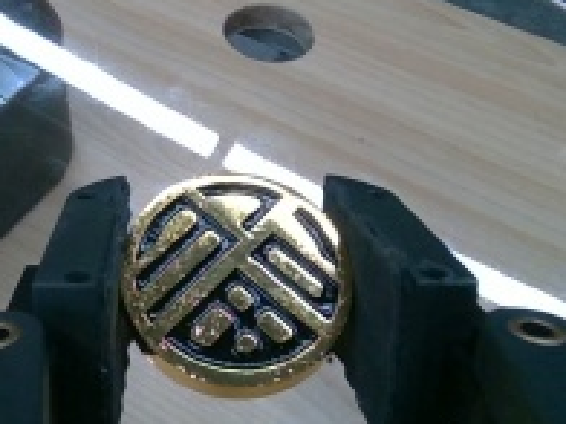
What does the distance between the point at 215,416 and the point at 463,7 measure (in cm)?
28.5

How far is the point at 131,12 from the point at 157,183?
0.399 ft

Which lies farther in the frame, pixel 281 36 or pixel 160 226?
pixel 281 36

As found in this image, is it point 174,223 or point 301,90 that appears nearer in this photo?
point 174,223

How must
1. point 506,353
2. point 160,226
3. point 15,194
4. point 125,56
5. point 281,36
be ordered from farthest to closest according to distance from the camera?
point 281,36
point 125,56
point 15,194
point 160,226
point 506,353

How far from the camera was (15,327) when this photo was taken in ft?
0.22

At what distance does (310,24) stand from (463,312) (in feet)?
1.00

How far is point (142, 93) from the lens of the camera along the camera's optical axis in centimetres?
30.4

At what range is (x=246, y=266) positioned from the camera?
9.0 cm

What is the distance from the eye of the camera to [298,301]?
0.09 meters

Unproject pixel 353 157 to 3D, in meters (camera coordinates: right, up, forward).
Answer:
(0.032, 0.026, 0.303)

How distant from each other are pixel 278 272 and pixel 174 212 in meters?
0.02

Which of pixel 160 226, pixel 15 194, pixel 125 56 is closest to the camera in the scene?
pixel 160 226

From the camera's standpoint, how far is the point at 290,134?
1.000ft

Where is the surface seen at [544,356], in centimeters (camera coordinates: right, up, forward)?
(2.6, -1.4, 6.9)

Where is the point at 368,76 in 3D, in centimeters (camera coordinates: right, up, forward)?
(4.3, 7.1, 33.8)

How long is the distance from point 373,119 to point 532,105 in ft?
0.28

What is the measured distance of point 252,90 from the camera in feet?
1.04

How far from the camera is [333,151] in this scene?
30.3 cm

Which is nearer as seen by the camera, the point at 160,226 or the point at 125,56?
the point at 160,226

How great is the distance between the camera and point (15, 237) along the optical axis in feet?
0.80

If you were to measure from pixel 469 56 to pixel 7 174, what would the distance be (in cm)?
25.6

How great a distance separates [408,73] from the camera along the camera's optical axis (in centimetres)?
34.5
